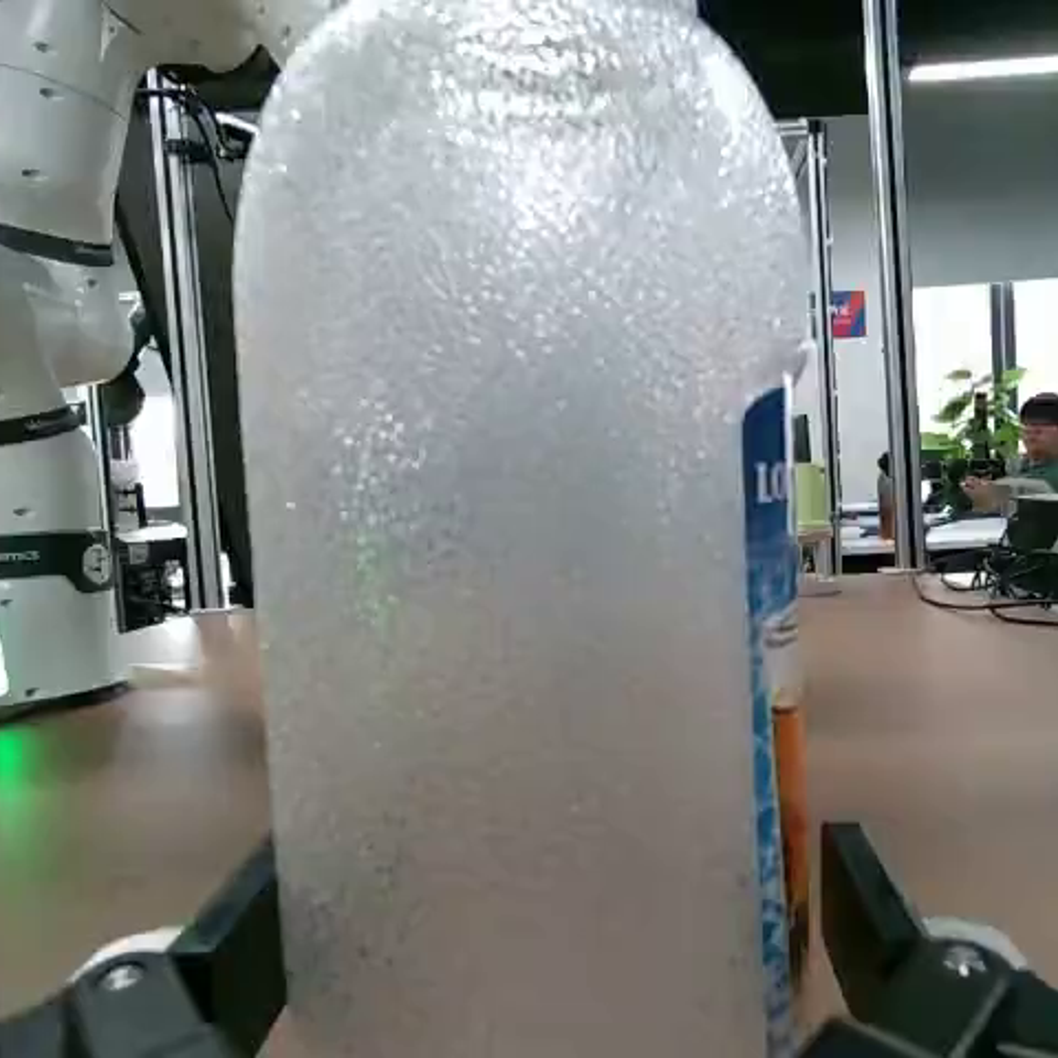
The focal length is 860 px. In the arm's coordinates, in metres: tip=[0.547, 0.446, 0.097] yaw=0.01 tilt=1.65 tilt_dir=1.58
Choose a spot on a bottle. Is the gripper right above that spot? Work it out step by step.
Bottle: pixel (521, 258)
Spot straight below the gripper: below the image
Gap right in the image ≈ 0.000 m
Gap up in the image ≈ -0.050 m (measured parallel to the ground, though from here the point appears above the landing spot)
Image right, in the arm's axes = (cos(yaw), sin(yaw)) = (cos(0.01), sin(0.01)) = (1.000, 0.010)
Image up, in the arm's axes = (-sin(yaw), cos(yaw)) = (-0.010, 1.000)
Move = gap right × image right + gap up × image up = 0.000 × (1.000, 0.010) + (-0.050) × (-0.010, 1.000) = (0.001, -0.050) m
Goal = tip + move = (0.547, 0.446) + (0.001, -0.050) = (0.548, 0.396) m
Length of the move = √(0.001² + (-0.050)²) = 0.050 m
Lined up (within 0.02 m)? 0.050 ≥ 0.02, so no
